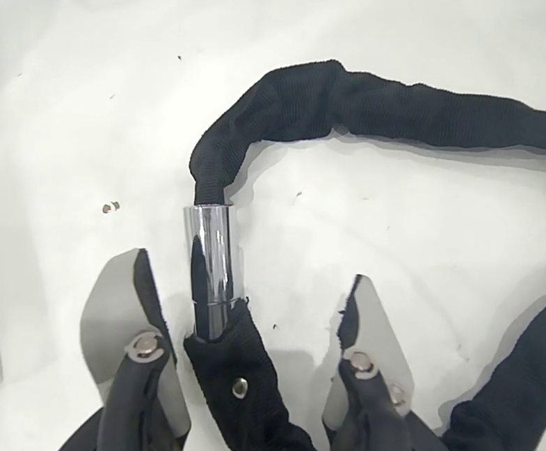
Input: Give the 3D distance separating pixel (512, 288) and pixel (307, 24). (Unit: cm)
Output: about 18.6cm
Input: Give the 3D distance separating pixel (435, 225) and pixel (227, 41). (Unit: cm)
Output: about 16.4cm
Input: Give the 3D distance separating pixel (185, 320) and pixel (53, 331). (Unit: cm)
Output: about 6.4cm
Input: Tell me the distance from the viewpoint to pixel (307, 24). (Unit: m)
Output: about 0.220m
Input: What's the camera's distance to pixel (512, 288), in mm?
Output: about 138mm
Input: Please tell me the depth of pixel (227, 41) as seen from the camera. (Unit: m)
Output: about 0.218m
